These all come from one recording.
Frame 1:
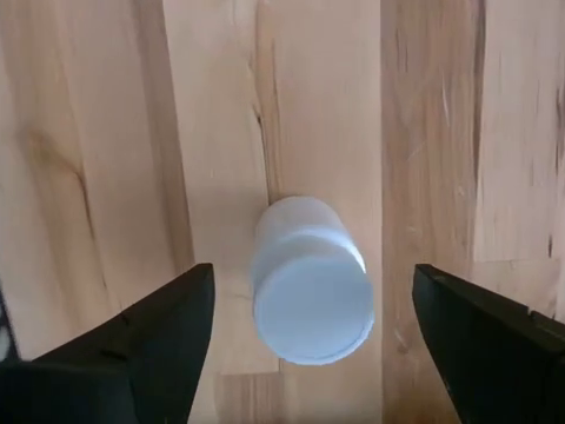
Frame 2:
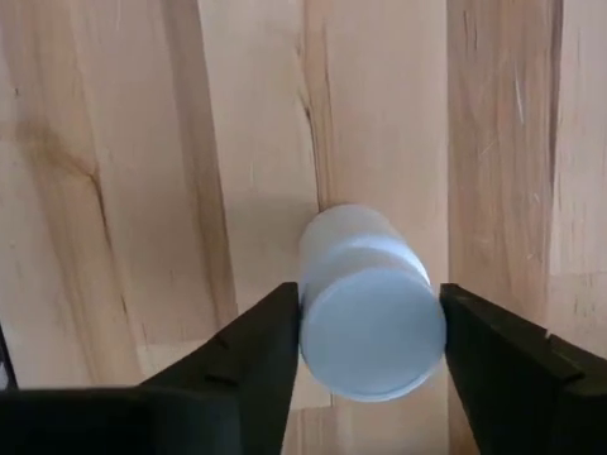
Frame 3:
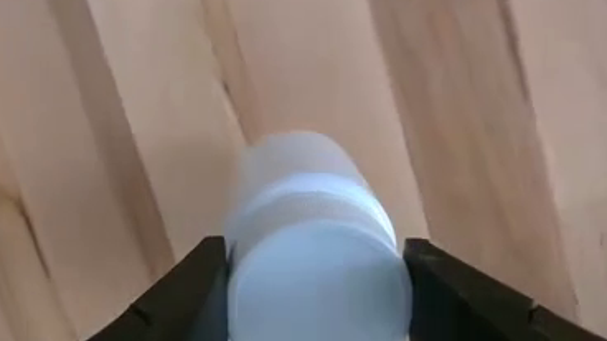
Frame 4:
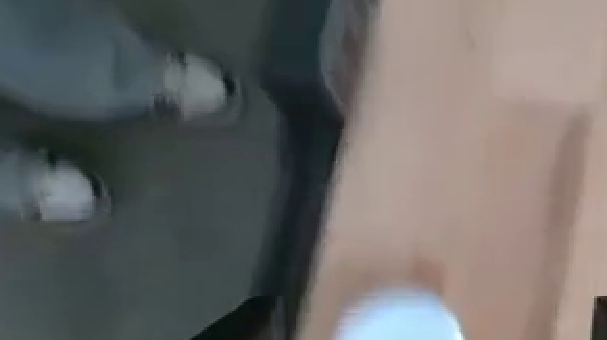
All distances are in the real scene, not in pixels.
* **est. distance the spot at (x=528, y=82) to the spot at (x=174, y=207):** 990 millimeters
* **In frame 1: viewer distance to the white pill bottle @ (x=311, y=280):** 110 millimeters
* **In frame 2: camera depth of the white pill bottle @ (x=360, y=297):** 92 millimeters
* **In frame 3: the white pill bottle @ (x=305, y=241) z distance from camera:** 94 millimeters
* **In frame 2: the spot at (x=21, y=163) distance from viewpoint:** 165 millimeters
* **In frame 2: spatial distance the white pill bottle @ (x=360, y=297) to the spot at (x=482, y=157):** 99 millimeters
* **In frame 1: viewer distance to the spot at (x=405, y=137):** 170 millimeters
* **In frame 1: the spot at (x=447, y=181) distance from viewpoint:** 175 millimeters
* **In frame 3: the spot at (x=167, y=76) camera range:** 181 millimeters
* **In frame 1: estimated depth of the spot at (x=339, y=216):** 180 millimeters
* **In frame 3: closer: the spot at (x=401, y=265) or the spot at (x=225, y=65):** the spot at (x=401, y=265)
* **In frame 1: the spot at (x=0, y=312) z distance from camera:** 189 millimeters
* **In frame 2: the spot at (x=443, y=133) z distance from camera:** 157 millimeters
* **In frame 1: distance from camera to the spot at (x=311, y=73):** 164 millimeters
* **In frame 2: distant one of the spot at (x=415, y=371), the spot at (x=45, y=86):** the spot at (x=45, y=86)
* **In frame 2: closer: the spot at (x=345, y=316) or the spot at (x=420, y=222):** the spot at (x=345, y=316)
